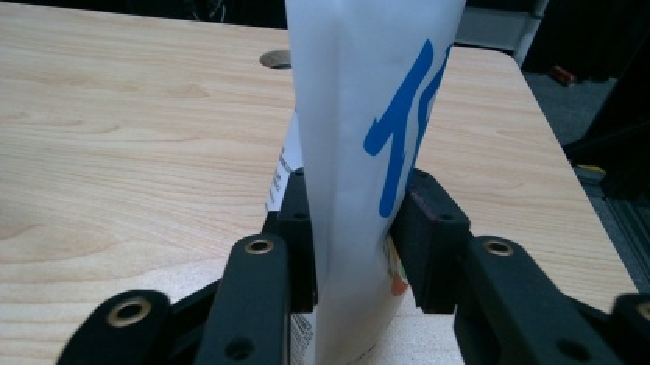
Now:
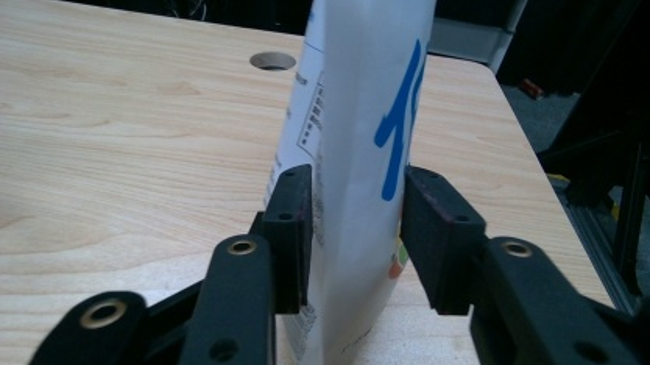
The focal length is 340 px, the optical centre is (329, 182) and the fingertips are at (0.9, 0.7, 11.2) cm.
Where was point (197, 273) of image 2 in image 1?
[199, 281]
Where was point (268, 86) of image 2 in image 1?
[277, 85]
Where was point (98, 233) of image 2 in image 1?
[104, 240]
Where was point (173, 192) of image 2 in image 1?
[178, 197]
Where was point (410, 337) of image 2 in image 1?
[419, 351]
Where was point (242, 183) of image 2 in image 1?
[247, 186]
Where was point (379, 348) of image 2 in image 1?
[386, 363]
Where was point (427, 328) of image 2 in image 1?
[438, 341]
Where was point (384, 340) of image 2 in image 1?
[391, 355]
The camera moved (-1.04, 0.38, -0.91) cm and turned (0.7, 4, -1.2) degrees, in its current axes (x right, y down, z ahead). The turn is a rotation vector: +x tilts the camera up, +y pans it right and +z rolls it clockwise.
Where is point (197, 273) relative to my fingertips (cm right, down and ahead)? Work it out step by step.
In image 1: (199, 281)
Lens distortion: small
Corrected for the turn = (199, 281) rotated by (-0.7, -4, 1.2) degrees = (168, 286)
Parallax in x = 168 - 197 = -29 px
Pixels from centre = 168 - 329 = -161 px
Depth = (focal length * move right - pixels from centre * move ahead) / parallax = (340 * (-1.04) - (-161) * (-0.91)) / (-29) = (-353.6 - 146.51) / (-29) = -500.11 / (-29) = 17.2 cm
Right of the camera = (x - centre x) * depth / focal length = (197 - 329) * 17.2 / 340 = -6.7 cm
Down from the camera = (y - centre y) * depth / focal length = (273 - 182) * 17.2 / 340 = 4.6 cm
Offset = (right, down, depth) - fingertips = (-6.7, 4.6, 17.2) - (0.9, 0.7, 11.2) = (-7.6, 3.9, 6.0) cm
Between the fingers? no
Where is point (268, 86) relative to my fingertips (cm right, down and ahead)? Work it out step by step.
In image 1: (277, 85)
Lens distortion: small, but the parallax is too slight for a reliable depth
Depth by eye ~ 32.2 cm
Right of the camera = (x - centre x) * depth / focal length = (268 - 329) * 32.2 / 340 = -5.8 cm
Down from the camera = (y - centre y) * depth / focal length = (86 - 182) * 32.2 / 340 = -9.1 cm
Offset = (right, down, depth) - fingertips = (-5.8, -9.1, 32.2) - (0.9, 0.7, 11.2) = (-6.7, -9.8, 21.0) cm
Between the fingers? no
